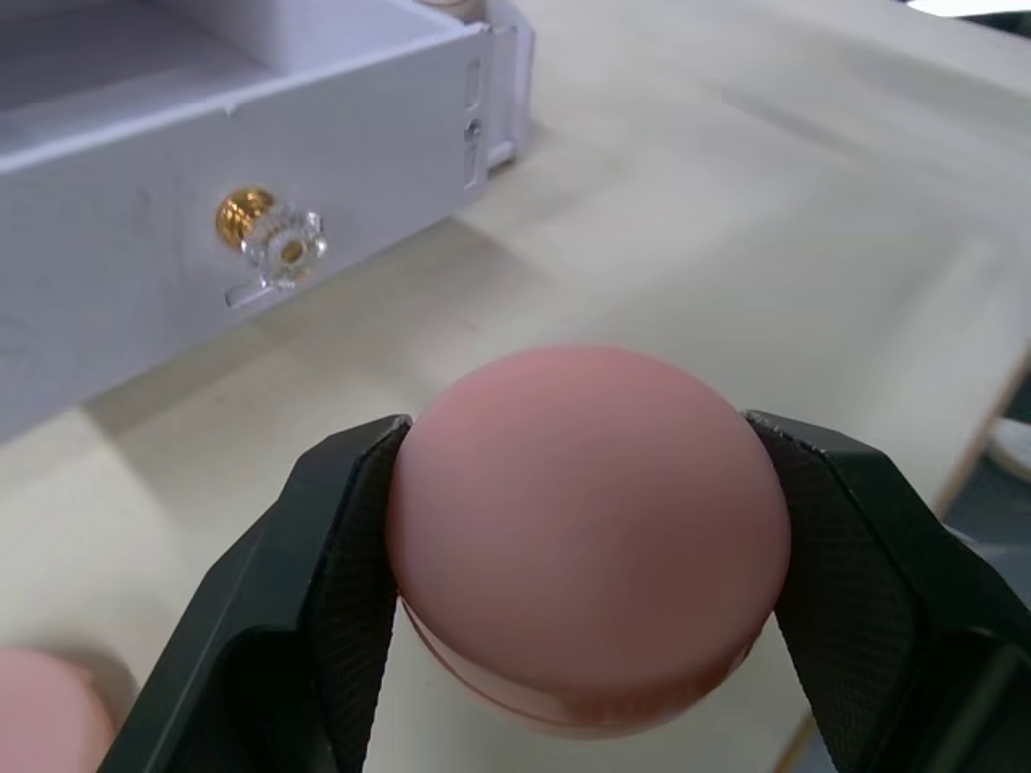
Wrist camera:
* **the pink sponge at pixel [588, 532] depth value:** 7 cm
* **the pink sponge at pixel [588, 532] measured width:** 5 cm
